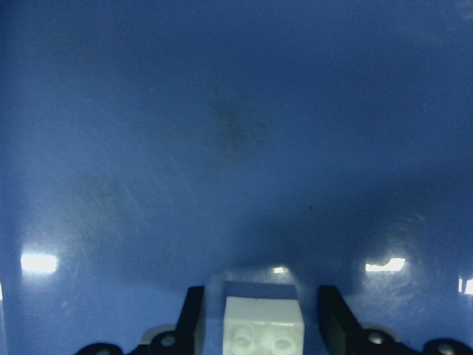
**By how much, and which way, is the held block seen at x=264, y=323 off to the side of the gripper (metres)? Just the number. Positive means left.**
0.002

